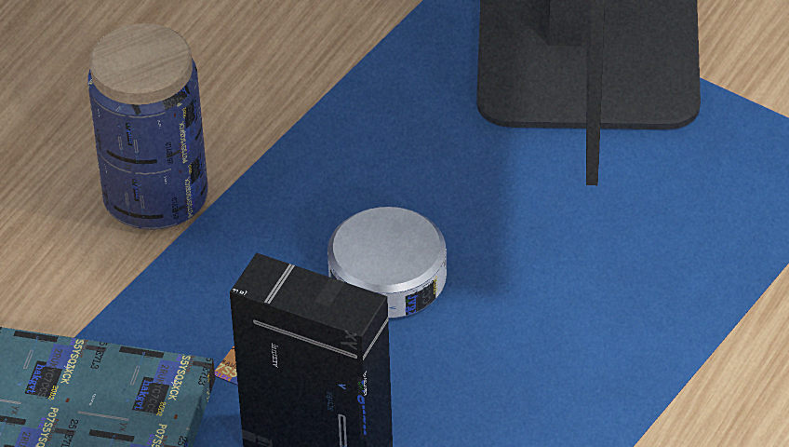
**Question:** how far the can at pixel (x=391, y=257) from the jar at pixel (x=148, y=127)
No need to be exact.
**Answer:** 0.2 metres

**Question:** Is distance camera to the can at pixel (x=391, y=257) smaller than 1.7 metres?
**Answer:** no

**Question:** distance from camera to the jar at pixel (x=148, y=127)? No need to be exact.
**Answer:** 2.2 metres

